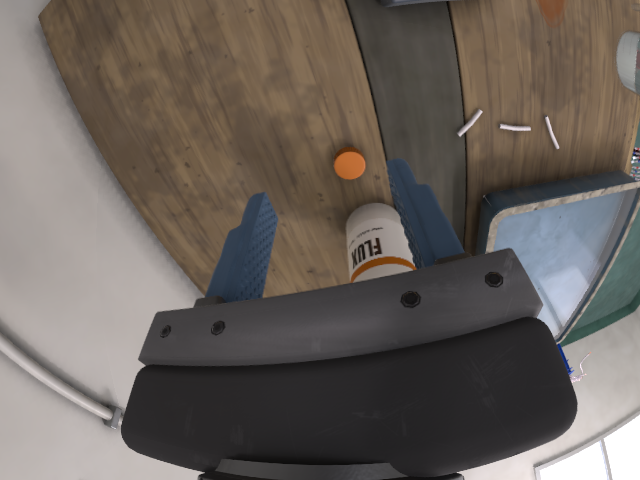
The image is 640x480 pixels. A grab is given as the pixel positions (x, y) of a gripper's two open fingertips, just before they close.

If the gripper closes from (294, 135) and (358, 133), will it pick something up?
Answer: No

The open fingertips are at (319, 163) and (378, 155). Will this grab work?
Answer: Yes

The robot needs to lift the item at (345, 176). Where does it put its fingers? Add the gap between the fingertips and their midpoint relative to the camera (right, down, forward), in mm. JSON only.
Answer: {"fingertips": [[326, 165], [372, 158]], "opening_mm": 58, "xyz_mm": [36, -96, 339]}

